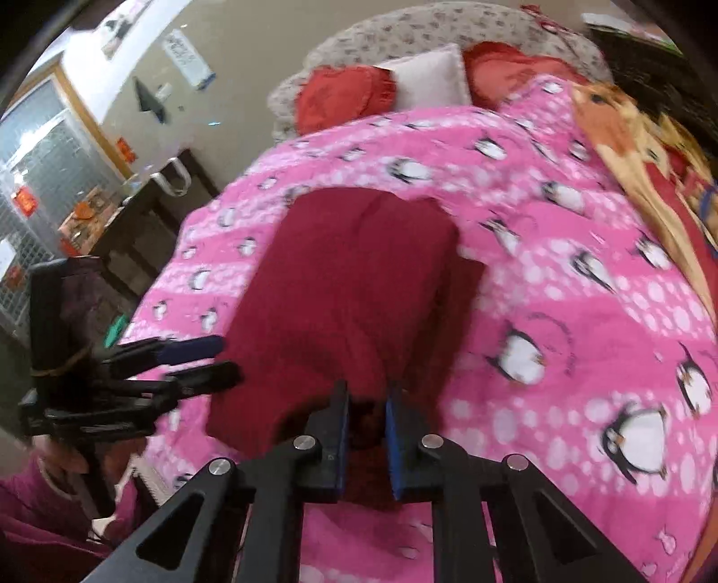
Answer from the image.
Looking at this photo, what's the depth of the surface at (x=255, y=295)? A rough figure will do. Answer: 21 centimetres
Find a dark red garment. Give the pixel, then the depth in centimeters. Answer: (x=354, y=287), 17 centimetres
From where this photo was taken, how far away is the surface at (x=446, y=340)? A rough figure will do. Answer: 19 centimetres
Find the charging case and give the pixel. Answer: This photo doesn't show any charging case.
